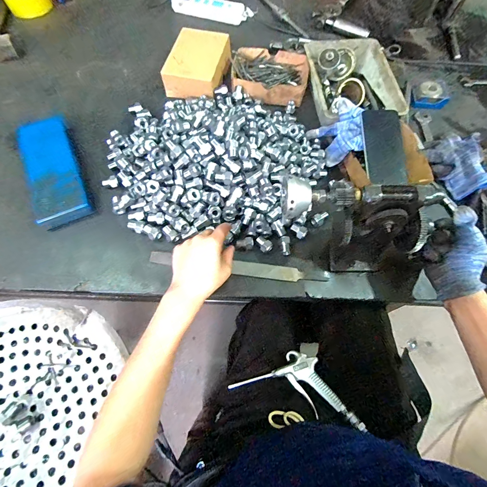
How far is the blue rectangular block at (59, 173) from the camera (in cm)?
53.0
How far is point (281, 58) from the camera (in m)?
0.626
